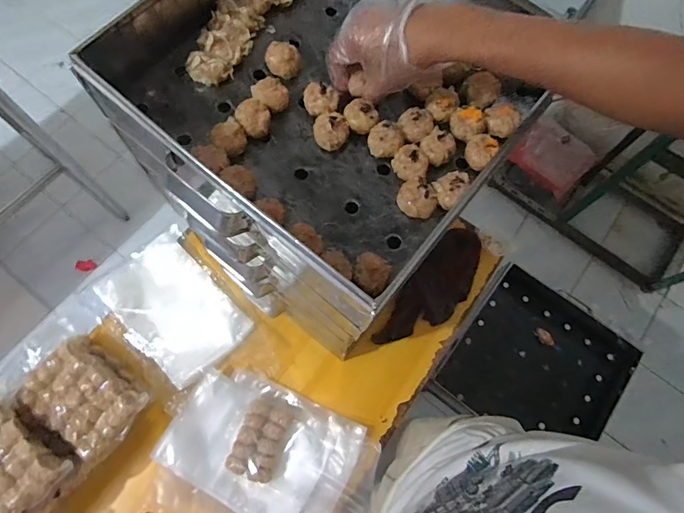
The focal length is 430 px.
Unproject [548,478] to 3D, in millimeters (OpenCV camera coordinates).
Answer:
(171, 184, 355)

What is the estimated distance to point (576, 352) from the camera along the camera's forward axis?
3.832 ft

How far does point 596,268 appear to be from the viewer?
175.5cm

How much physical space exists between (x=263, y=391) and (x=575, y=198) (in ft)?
4.84

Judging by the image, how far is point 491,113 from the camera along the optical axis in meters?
0.51

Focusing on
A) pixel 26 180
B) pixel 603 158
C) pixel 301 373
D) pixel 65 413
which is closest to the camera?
pixel 65 413

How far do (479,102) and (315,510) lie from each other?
0.70 metres

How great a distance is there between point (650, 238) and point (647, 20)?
2.855 feet

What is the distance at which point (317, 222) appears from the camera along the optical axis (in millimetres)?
480

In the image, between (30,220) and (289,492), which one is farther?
(30,220)

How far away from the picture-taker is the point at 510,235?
5.747 ft

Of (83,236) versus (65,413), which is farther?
(83,236)

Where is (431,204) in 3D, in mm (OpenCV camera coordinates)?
(98, -57, 469)

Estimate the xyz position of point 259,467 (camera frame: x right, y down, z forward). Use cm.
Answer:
(-14.2, 36.3, 73.6)

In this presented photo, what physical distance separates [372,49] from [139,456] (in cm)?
77.6

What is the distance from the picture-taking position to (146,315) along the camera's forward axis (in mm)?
836

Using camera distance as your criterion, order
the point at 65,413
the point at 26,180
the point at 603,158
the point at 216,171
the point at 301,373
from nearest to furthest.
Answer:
the point at 216,171
the point at 65,413
the point at 301,373
the point at 603,158
the point at 26,180

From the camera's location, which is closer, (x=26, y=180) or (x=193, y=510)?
(x=193, y=510)

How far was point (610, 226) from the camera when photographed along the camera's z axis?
1.73 metres

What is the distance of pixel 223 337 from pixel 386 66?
588 millimetres

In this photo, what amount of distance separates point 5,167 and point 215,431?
1677mm

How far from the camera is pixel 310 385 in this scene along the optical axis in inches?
33.16

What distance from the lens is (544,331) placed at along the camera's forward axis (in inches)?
45.93
